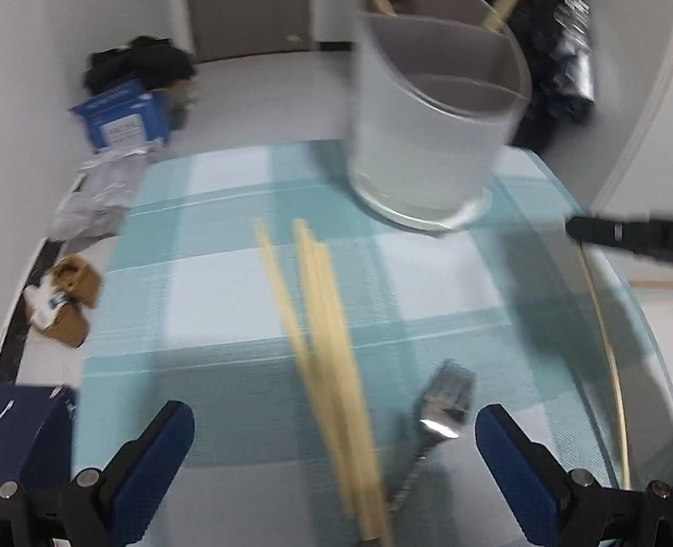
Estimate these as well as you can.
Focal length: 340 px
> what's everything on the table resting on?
a teal and white checked tablecloth
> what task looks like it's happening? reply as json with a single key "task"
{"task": "picking up thin wooden sticks, possibly to put them in the container"}
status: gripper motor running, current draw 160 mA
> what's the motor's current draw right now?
the gripper motor is drawing 160 mA.
> How far from the checked cloth at 224,281 is the point at 340,45?
about 2.457 m
> Distance between the point at 436,107 and the point at 136,341 please
about 0.219 m
> The point at 436,107 or the point at 280,213: which one is nearer the camera?
the point at 436,107
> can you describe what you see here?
a table covered with a teal and white checked cloth holds several thin wooden sticks, a metal fork and a whitish translucent container. gripper fingers with dark blue pads show at the bottom, and another dark gripper-like part at the right seems to hold a thin stick. behind the table there's a pale floor with a blue box and some other clutter along the wall.
